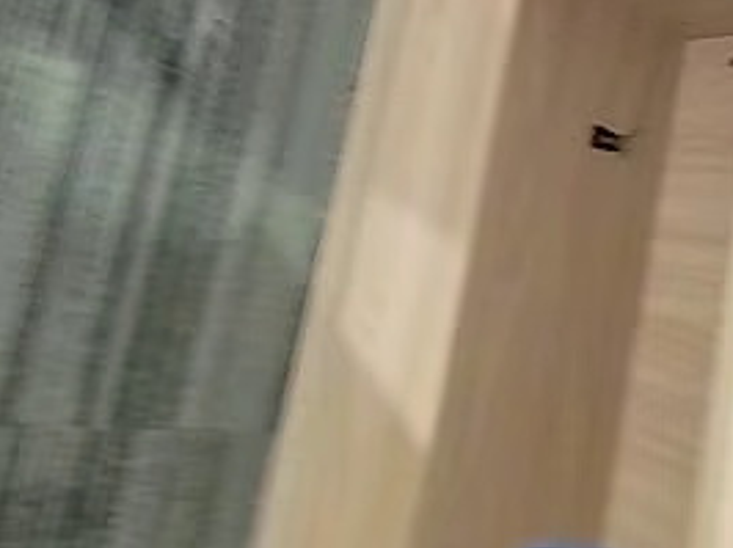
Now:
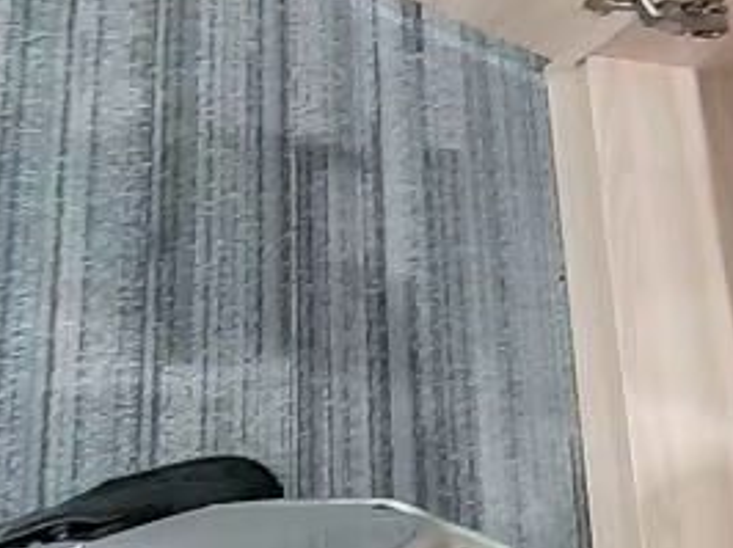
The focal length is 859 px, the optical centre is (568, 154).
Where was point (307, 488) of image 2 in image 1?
[67, 176]
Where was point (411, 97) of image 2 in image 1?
out of view
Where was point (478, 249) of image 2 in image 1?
[283, 34]
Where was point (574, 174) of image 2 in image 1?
[391, 1]
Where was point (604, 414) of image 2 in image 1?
[348, 204]
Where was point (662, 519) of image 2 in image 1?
[367, 297]
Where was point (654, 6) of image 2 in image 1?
out of view
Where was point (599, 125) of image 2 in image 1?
out of view
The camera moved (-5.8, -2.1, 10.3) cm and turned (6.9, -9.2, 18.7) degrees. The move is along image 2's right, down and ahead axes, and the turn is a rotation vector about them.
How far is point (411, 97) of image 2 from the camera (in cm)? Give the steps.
Match in image 1: out of view, so can't triangulate
Depth by eye ≈ 65.0 cm
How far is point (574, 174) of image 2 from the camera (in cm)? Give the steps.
Match in image 1: (391, 1)
Lens distortion: small
Corrected for the turn = (391, 1) rotated by (-6.9, 9.2, -18.7) degrees = (509, 147)
Shift in x = 509 − 574 = -65 px
Pixels from centre = 509 − 568 = -59 px
Depth = (focal length × move right − pixels from centre × move ahead) / shift = (859 × (-5.8) − (-59) × 10.3) / (-65) = (-4982.2 − (-607.7)) / (-65) = -4374.5 / (-65) = 67.3 cm
